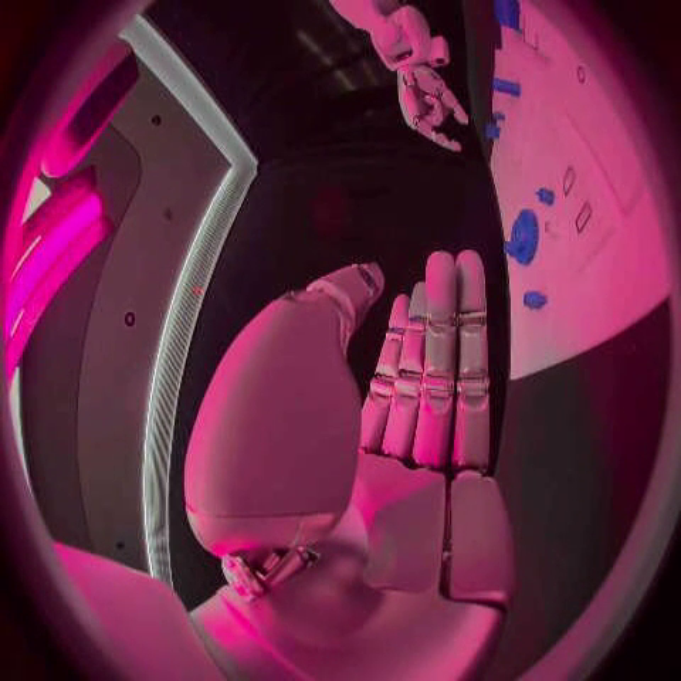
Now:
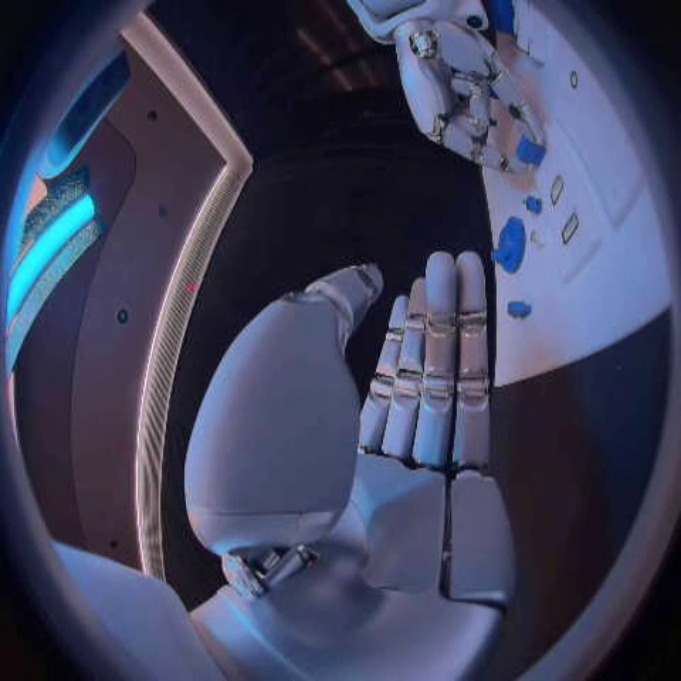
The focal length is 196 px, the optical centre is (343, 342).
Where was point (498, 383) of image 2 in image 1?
[513, 375]
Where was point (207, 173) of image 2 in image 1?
[212, 176]
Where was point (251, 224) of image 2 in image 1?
[257, 226]
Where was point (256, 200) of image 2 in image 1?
[261, 202]
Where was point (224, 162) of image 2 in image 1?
[229, 165]
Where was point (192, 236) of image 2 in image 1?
[198, 238]
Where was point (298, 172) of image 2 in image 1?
[303, 173]
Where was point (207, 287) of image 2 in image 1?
[214, 289]
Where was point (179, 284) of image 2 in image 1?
[185, 286]
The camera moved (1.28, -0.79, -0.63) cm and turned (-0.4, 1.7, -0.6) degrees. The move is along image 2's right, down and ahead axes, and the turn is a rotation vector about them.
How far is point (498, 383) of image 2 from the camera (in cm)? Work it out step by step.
In image 1: (513, 375)
Lens distortion: too large to triangulate
Estimated depth ≈ 22.5 cm
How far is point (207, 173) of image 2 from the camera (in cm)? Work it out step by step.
In image 1: (212, 176)
Lens distortion: too large to triangulate
Estimated depth ≈ 111.5 cm
